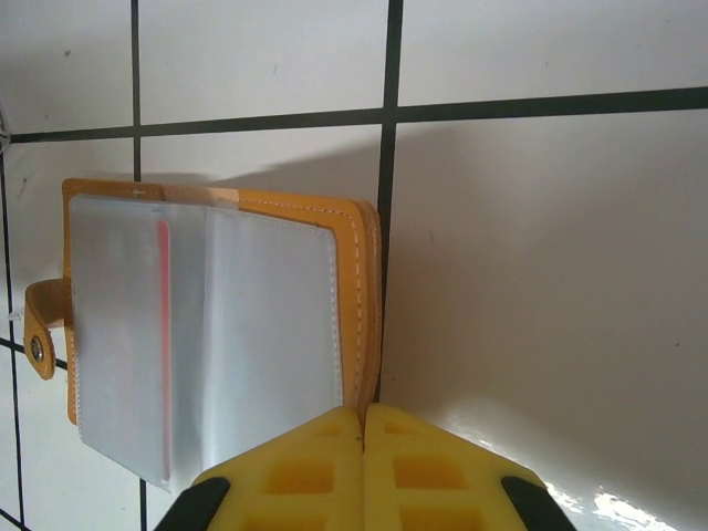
### Depth reading at the snap strap near 40,332?
15.6 centimetres

### Checking: how far is the surface at 105,492 from my camera right now?
18.9 centimetres

### Say which is nearer to the lens: the surface at 37,273 or the surface at 423,252.
The surface at 423,252

### what is distance of the surface at 300,247 to the camera
11.0 centimetres

### I'm trying to figure out if the surface at 539,64 or the surface at 56,156 is closer to the camera. Which?
The surface at 539,64

### How far is the snap strap near 40,332 from the surface at 37,273?
5.7 centimetres

